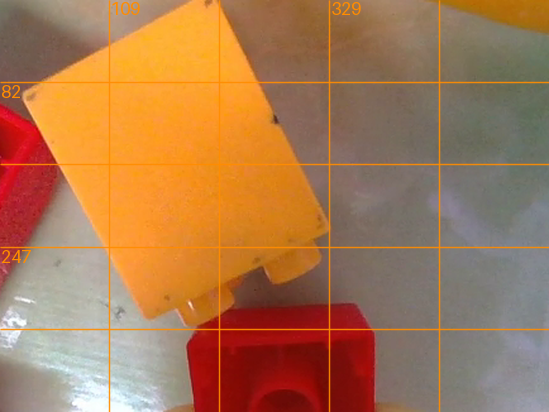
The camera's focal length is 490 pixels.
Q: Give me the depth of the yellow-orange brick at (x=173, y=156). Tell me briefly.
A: Looks like 7.2 centimeters.
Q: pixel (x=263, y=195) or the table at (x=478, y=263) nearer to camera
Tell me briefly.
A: It's pixel (x=263, y=195).
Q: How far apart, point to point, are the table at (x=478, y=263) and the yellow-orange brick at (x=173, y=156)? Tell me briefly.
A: About 6.9 centimeters, straight-line.
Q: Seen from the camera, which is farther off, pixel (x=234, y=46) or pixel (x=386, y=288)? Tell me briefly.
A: Pixel (x=386, y=288).
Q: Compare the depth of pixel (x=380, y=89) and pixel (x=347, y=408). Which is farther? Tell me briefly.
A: That's pixel (x=380, y=89).
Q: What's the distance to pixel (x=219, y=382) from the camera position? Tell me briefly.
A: Somewhere near 7.9 centimeters.
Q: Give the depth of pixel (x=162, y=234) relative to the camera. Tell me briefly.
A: The depth is 7.3 centimeters.
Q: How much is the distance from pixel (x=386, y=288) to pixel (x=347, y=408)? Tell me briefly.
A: approx 3.2 centimeters
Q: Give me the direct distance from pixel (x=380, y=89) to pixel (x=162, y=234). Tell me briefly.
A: approx 5.6 centimeters
